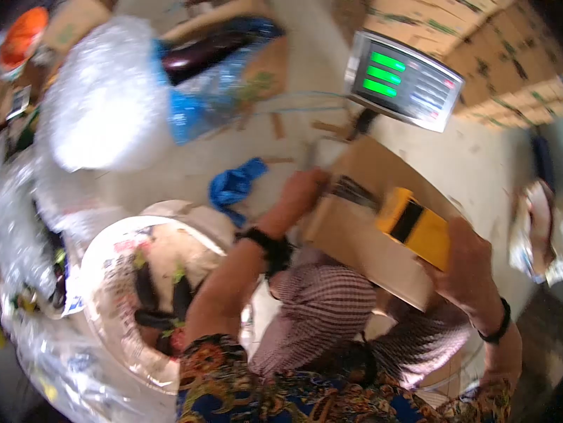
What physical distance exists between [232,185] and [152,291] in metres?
0.518

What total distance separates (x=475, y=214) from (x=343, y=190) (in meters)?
0.903

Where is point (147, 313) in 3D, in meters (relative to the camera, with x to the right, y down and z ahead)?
(-0.525, 0.399, 0.662)

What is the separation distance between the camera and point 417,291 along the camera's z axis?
29.3 cm

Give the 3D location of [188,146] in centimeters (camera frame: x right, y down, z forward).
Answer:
(-30.3, -21.5, 63.6)

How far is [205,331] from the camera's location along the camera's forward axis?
252 mm

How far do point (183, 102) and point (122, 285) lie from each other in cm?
69.6

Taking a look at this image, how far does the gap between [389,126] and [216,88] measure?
0.601 m

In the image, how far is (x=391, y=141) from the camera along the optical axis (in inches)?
26.58

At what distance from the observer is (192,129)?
1.611 feet

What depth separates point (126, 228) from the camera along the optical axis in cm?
54.3

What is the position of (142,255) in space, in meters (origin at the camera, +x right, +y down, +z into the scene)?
(-0.509, 0.160, 0.662)

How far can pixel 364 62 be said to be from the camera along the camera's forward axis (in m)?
0.303

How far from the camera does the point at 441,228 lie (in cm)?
21.1

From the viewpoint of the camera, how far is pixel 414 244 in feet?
0.759

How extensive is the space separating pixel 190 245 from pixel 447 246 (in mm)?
689

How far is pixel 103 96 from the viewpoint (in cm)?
33.8
